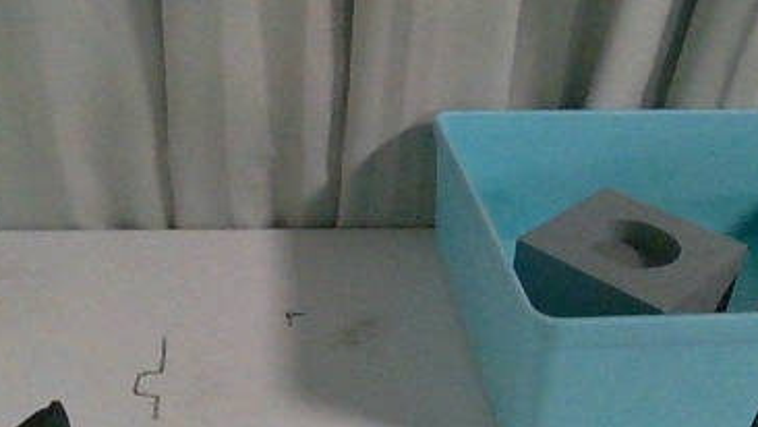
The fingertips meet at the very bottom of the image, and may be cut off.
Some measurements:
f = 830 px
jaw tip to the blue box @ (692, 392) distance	33.9 centimeters
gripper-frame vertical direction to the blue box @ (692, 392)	down
